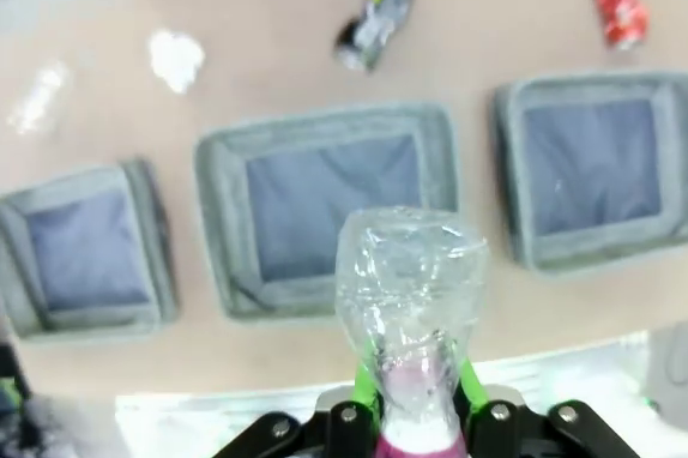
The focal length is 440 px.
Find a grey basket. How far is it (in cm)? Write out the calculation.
Pixel: (281, 181)
Edges: (204, 228), (457, 197)
Apparent span = √((457 - 204)² + (228 - 197)²) = 255 px
True span ≈ 28.9 cm
Depth = focal length · true span / apparent span = 440 · 28.9 / 255 = 49.9 cm
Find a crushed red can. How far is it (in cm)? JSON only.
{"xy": [625, 16], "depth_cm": 44.6}
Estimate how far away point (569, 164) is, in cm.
52.2
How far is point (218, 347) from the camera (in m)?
0.571
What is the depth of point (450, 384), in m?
0.121
